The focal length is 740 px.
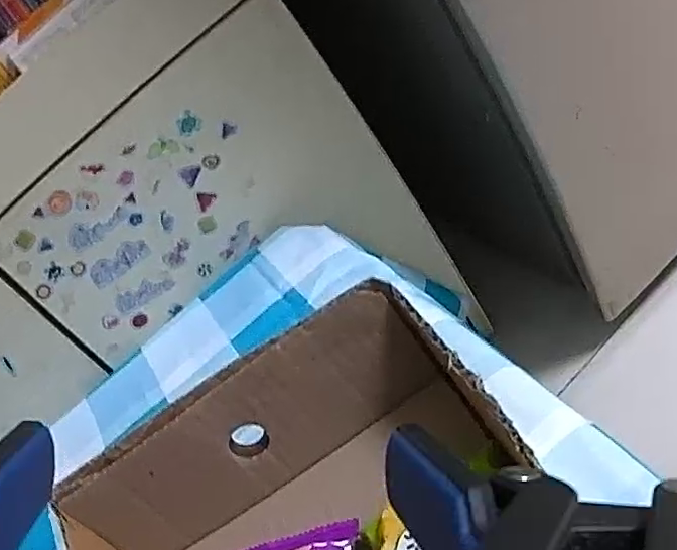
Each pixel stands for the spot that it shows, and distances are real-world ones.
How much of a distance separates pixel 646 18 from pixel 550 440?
36.8 cm

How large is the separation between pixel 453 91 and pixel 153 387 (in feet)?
1.035

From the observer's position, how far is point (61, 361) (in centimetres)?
50.3

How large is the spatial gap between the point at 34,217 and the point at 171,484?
213 millimetres

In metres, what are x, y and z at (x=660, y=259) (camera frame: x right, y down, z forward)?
(0.295, -0.013, 0.641)

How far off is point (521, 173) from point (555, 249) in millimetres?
90

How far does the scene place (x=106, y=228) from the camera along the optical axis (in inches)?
19.05

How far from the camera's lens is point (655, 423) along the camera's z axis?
23.17 inches

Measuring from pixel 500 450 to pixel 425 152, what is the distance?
1.467 feet

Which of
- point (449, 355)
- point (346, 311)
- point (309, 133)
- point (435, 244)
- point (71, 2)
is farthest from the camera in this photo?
point (435, 244)

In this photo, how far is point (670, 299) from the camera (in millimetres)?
654

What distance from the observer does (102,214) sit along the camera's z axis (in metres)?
0.479

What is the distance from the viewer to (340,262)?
0.484m

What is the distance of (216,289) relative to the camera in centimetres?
53.0

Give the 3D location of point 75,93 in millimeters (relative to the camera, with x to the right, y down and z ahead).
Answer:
(-163, -115, 441)

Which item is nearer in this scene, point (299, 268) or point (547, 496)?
point (547, 496)

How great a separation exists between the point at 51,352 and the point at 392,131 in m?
0.393

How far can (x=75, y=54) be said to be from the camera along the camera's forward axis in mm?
433

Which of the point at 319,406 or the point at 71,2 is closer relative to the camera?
the point at 319,406

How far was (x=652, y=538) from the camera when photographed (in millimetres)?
78

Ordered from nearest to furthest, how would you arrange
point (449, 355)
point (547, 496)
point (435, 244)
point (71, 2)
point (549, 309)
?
1. point (547, 496)
2. point (449, 355)
3. point (71, 2)
4. point (435, 244)
5. point (549, 309)

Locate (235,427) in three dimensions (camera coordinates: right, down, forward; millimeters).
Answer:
(-47, 71, 341)

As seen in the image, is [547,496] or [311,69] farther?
[311,69]
